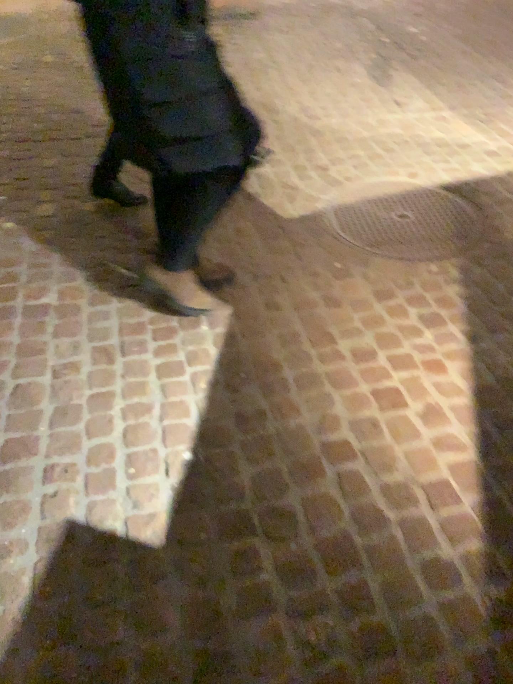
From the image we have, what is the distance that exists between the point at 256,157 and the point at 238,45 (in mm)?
3156

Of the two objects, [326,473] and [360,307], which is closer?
[326,473]

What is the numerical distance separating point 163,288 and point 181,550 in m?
1.03

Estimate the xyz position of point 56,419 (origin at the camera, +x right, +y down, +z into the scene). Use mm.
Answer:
(-601, 256, 1723)

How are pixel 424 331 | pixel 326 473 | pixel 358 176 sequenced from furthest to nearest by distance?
pixel 358 176, pixel 424 331, pixel 326 473

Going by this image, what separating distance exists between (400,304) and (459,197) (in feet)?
3.33

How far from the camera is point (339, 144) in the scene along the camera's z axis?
328 cm

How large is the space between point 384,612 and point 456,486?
16.6 inches

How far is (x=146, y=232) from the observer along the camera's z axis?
2.49 metres

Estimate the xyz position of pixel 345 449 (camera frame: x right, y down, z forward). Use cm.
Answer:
(26, 33, 166)

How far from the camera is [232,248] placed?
7.94 feet

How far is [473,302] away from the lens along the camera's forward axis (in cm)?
220

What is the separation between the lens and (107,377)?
6.08ft

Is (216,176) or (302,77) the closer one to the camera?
(216,176)

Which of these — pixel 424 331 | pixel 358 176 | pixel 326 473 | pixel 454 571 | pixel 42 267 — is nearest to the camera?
pixel 454 571

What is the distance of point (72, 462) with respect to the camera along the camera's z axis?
161 centimetres

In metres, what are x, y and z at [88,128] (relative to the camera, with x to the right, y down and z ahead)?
(-0.96, -1.19, 3.29)

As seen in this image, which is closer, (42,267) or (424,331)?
(424,331)

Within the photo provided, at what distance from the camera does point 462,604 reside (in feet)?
4.34

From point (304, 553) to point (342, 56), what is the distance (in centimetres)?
397

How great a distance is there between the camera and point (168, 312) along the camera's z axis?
2096mm

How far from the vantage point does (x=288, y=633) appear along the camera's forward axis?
127 cm

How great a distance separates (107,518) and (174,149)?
1003mm
